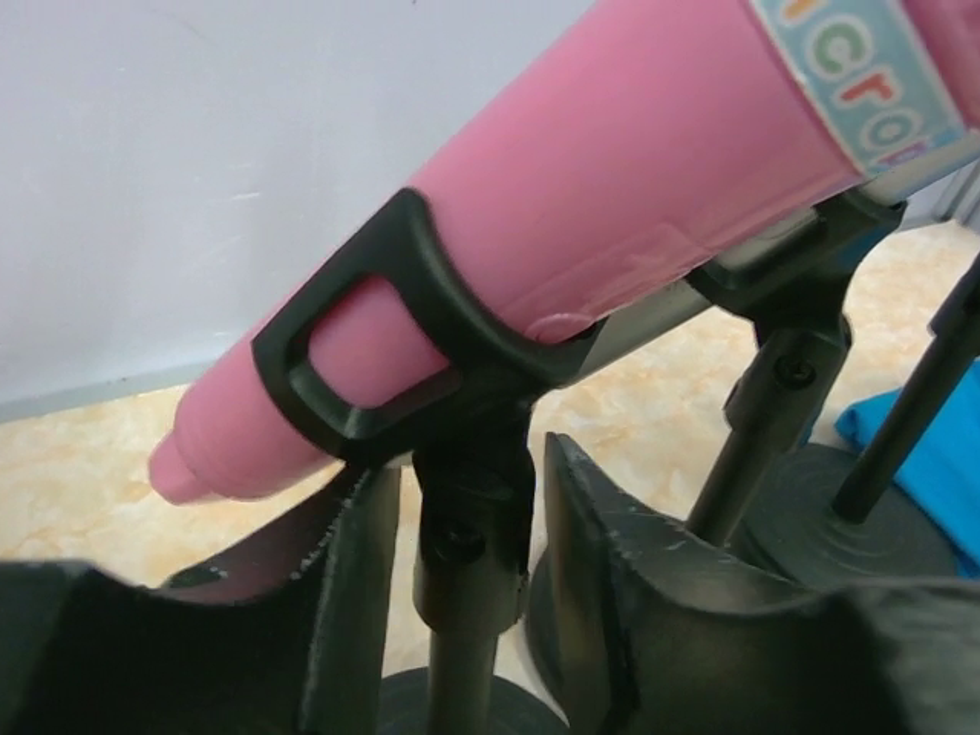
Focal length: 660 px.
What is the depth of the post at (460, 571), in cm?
13.0
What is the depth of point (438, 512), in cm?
11.8
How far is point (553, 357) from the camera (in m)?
0.09
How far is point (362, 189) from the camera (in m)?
0.39
